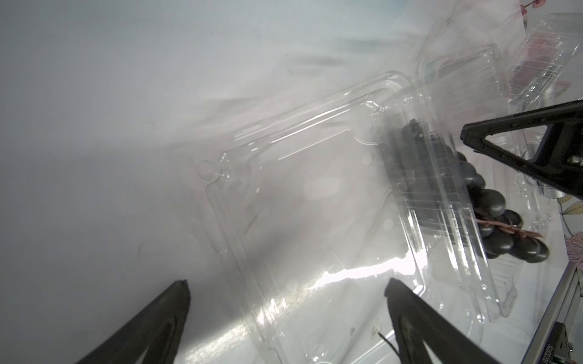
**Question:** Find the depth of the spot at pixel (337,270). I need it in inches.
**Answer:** roughly 5.6 in

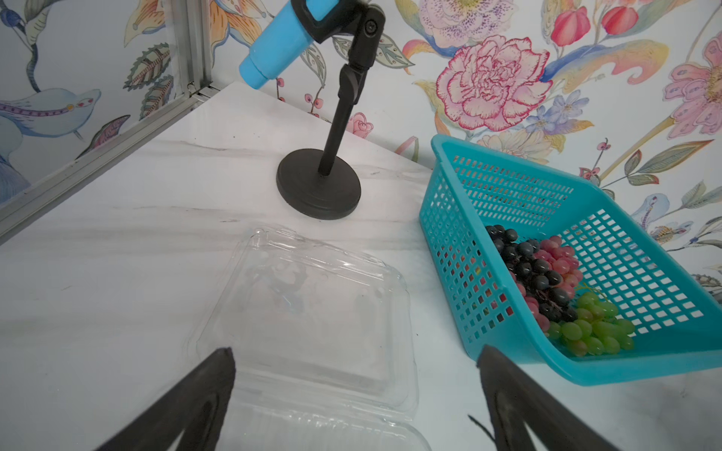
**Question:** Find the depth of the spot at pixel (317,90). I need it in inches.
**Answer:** roughly 16.6 in

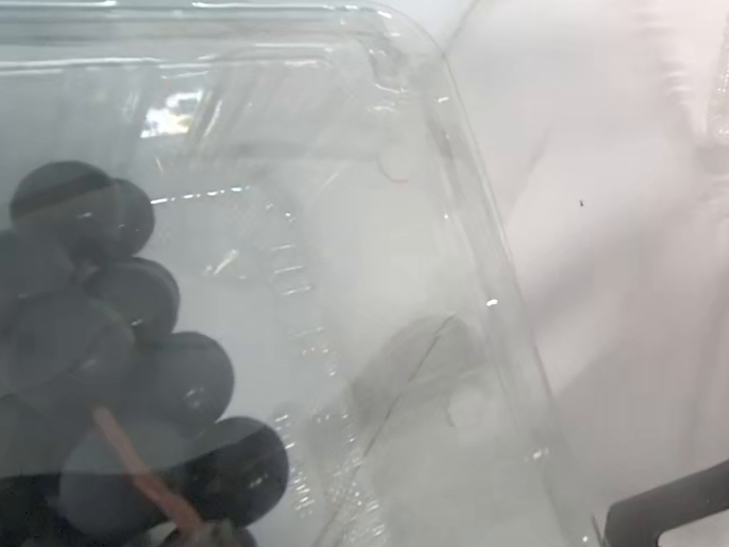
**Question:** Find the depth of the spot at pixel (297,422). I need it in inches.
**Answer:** roughly 7.9 in

